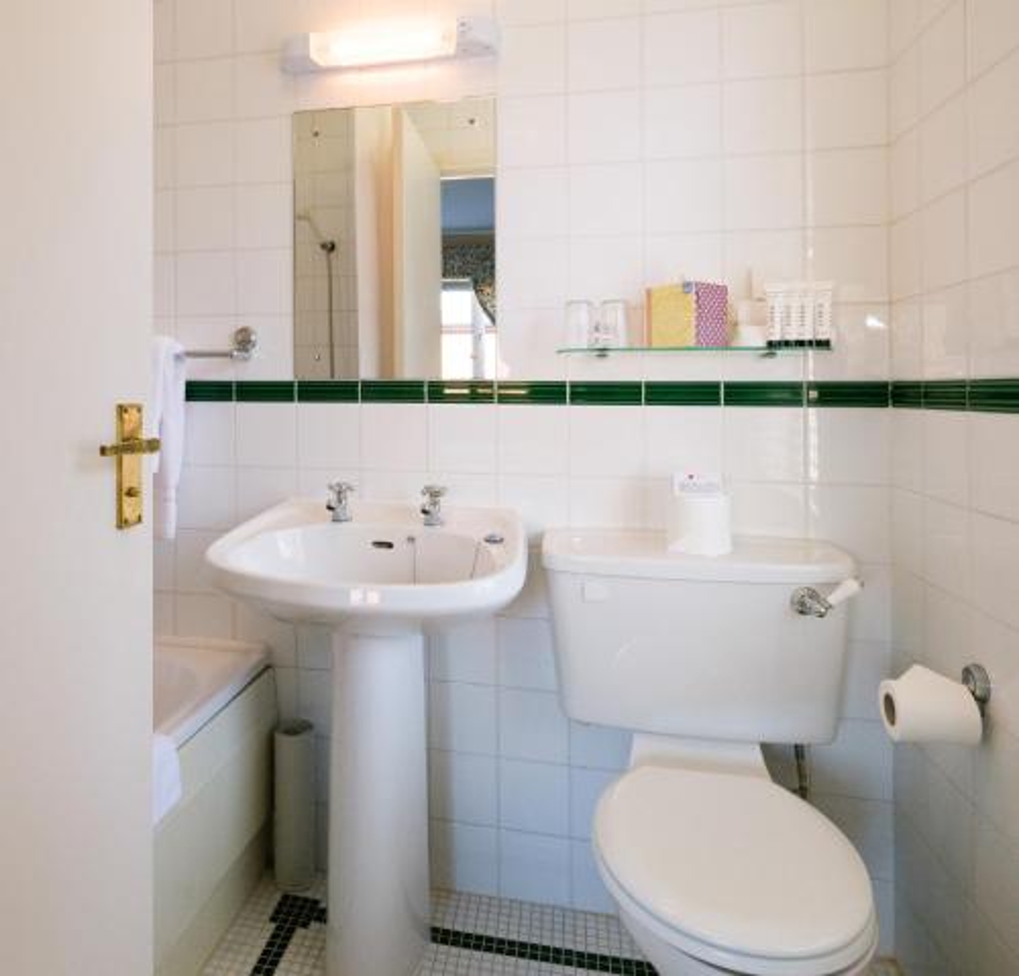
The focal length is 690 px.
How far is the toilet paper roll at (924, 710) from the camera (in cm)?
108.5
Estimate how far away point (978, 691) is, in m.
1.089
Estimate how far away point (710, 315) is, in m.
1.412
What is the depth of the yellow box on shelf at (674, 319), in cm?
140.9
